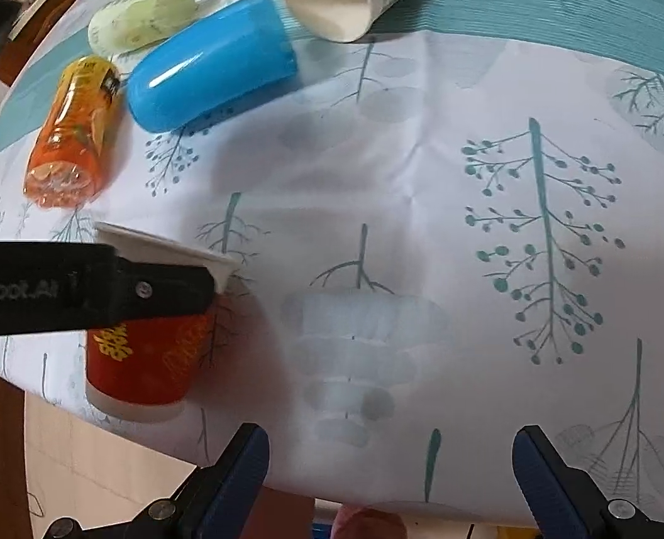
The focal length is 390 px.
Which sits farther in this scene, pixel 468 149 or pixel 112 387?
pixel 468 149

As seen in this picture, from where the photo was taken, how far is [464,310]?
0.541 ft

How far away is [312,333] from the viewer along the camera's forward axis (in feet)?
0.595

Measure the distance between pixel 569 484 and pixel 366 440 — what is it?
0.344ft

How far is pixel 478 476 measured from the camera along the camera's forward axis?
0.141m

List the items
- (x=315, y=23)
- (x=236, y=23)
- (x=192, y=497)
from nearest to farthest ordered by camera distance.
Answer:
(x=192, y=497) → (x=236, y=23) → (x=315, y=23)

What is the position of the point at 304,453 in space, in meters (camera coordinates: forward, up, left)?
(0.165, -0.085, 0.015)

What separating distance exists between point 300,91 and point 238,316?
0.485ft

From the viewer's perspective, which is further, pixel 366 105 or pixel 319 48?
pixel 319 48

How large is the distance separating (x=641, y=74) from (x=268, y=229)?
270mm

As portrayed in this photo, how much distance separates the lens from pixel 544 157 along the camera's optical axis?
0.581 ft

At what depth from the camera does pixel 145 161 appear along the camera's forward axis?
25.7 centimetres

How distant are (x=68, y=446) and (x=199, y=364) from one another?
4.535 feet

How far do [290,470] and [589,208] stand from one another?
7.80 inches

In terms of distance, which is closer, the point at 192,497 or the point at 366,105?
the point at 192,497

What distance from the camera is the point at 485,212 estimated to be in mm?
177

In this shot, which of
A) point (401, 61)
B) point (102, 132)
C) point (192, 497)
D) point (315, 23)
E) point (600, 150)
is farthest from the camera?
point (102, 132)

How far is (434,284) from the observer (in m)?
0.172

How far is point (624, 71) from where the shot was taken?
0.182 meters

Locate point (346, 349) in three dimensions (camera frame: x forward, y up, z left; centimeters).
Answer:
(17.4, -3.7, -0.6)

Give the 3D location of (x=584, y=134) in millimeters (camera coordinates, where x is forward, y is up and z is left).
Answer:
(175, 84, -137)

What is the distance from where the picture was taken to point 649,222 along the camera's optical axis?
0.151 metres

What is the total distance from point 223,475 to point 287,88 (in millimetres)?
232
